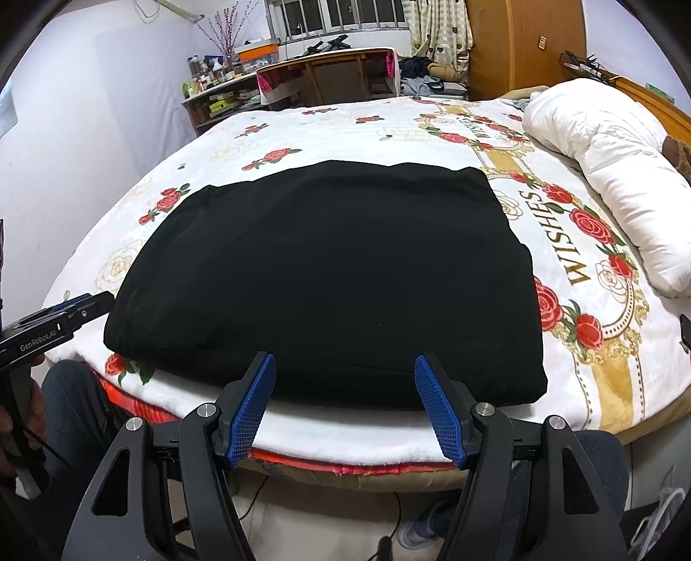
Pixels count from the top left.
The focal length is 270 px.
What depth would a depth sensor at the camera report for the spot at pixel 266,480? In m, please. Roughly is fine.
Roughly 0.44 m.
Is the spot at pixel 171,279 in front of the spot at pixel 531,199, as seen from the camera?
Yes.
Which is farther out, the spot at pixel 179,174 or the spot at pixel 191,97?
The spot at pixel 191,97.
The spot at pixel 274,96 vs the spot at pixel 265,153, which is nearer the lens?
The spot at pixel 265,153.
